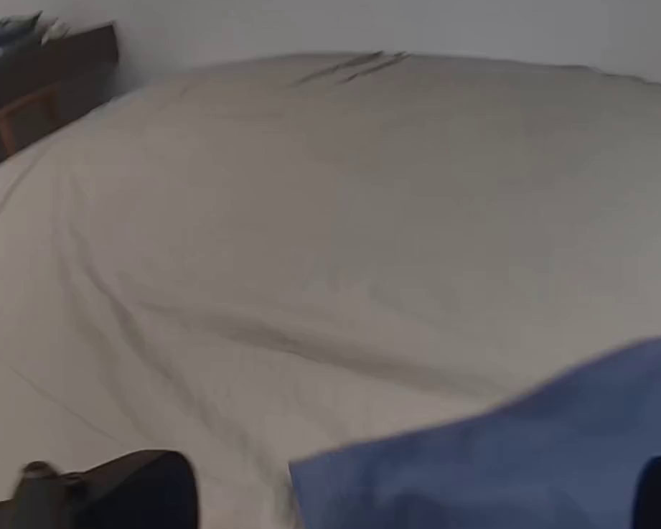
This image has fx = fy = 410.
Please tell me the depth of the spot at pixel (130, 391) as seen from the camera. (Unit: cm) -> 21.1
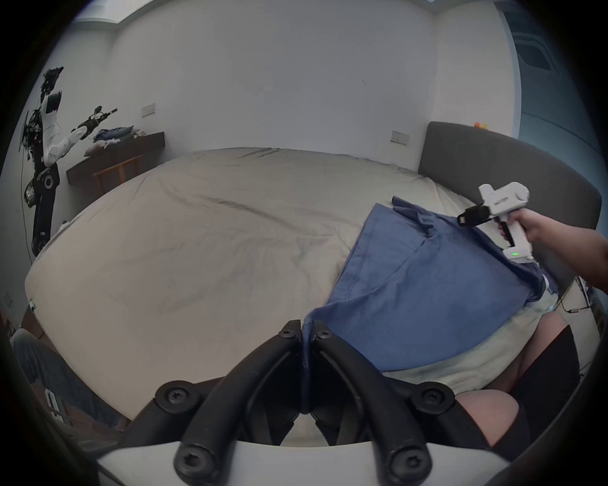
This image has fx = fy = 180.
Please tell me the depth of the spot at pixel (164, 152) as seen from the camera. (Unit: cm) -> 113.8
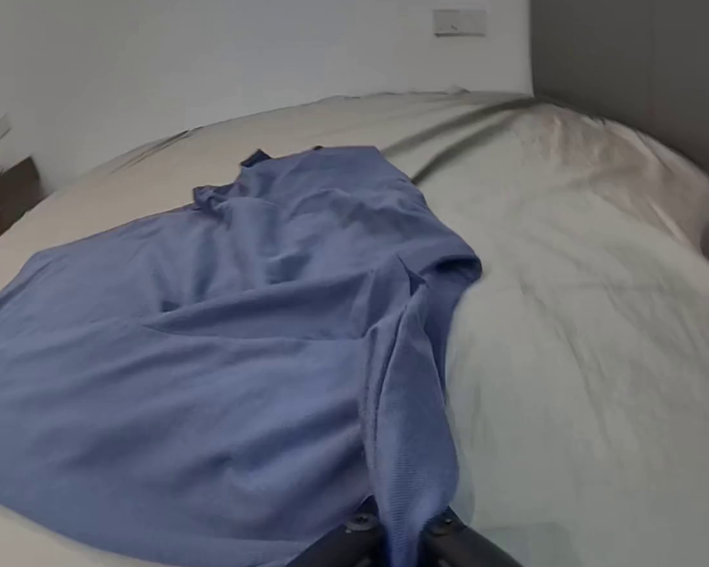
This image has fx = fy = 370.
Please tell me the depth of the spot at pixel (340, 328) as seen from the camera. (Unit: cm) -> 19.0
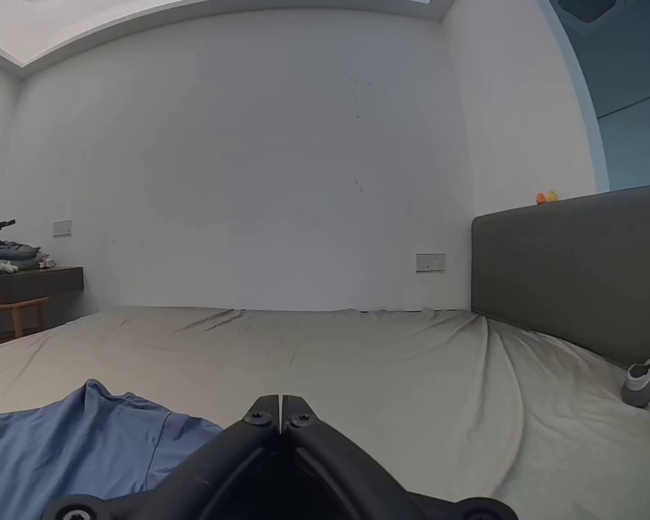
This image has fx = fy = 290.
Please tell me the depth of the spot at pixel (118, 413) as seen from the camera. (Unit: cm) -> 41.4
